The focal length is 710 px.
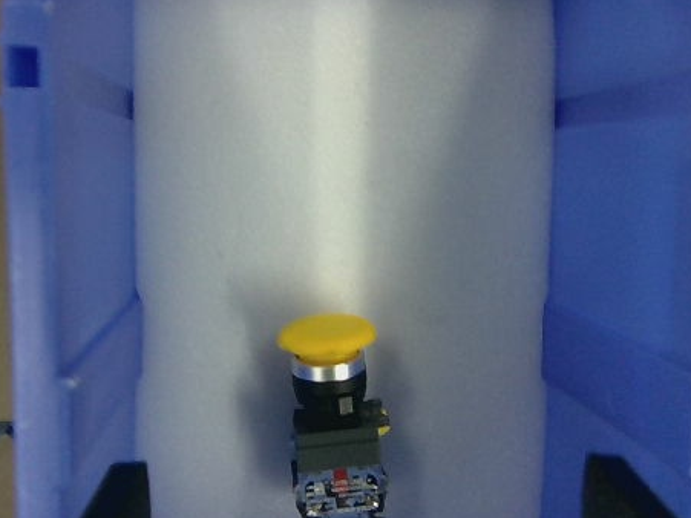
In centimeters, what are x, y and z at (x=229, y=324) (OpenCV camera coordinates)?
(-4.9, 2.7, 30.0)

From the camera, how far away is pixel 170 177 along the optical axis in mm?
288

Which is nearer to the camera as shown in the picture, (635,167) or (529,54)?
(635,167)

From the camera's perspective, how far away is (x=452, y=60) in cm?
29.6

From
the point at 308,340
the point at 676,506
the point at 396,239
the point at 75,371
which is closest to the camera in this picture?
the point at 75,371

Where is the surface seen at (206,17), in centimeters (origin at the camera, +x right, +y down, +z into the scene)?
(-5.6, -9.8, 28.2)

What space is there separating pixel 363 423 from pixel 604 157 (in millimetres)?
136

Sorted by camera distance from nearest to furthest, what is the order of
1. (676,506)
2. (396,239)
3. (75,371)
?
(75,371) < (676,506) < (396,239)

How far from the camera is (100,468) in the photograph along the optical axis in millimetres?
234

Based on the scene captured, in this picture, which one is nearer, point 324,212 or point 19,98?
point 19,98

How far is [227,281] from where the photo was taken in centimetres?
29.7

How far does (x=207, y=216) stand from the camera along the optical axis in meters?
0.292

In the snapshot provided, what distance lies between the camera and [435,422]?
31.5 centimetres

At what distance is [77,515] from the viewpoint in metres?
0.209

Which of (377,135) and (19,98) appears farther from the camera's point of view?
(377,135)

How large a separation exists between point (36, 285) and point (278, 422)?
14.8 cm

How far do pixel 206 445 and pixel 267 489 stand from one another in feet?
0.108

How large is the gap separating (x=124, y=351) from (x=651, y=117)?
20.1 cm

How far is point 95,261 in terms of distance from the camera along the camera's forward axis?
0.228 m

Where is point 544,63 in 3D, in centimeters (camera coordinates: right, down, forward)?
(8.4, -8.2, 30.0)

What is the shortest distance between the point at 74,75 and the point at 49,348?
0.252 ft

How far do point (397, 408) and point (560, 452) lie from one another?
0.227ft

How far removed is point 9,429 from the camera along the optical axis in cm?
32.3
